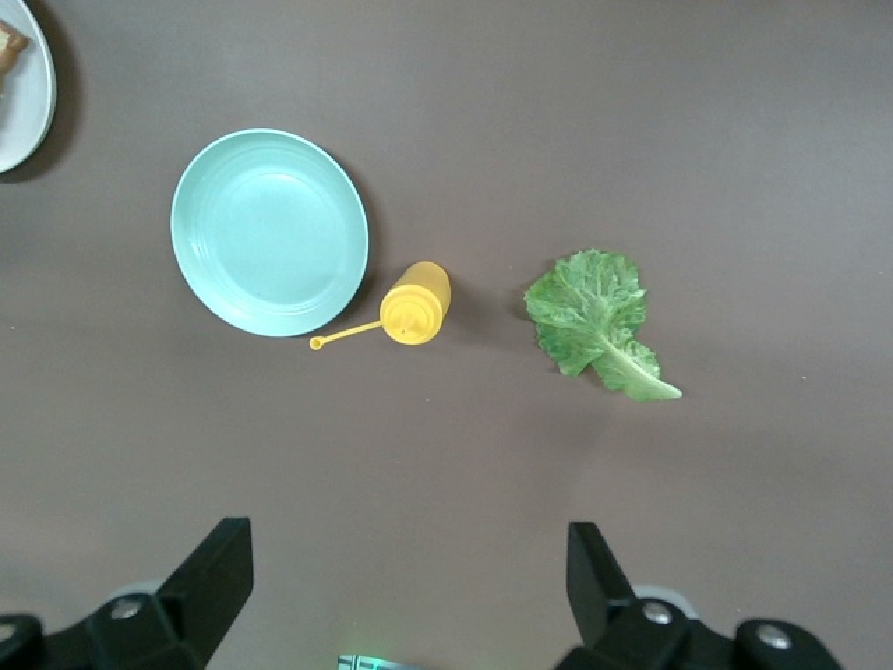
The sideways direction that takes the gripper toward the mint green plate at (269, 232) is left.
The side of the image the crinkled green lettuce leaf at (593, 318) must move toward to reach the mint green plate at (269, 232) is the left.
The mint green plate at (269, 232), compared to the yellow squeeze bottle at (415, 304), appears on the left side in the image.
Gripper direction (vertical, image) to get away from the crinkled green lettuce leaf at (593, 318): down.
